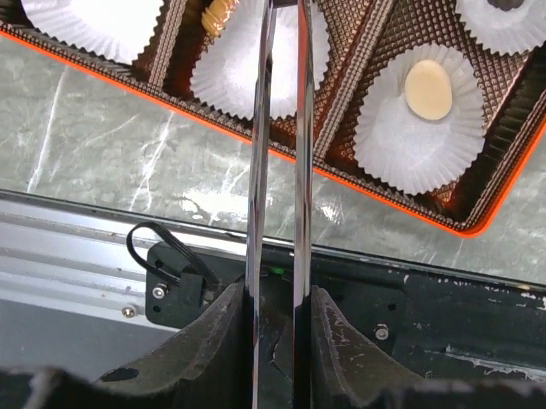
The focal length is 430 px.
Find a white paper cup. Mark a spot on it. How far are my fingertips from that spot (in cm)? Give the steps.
Where the fingertips would meet: pixel (281, 293), depth: about 14.9 cm
White paper cup: pixel (416, 152), depth: about 28.6 cm
Forward = object depth - fingertip depth = 28.6 - 14.9 = 13.7 cm
Right of the fingertips: about 8.4 cm
Down from the fingertips: about -7.7 cm
Straight-line distance = sqrt(forward^2 + right^2 + down^2) = sqrt(13.7^2 + 8.4^2 + (-7.7)^2) = 17.8 cm
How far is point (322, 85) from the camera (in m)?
0.261
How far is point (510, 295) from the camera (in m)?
0.326
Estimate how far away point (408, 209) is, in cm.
25.5
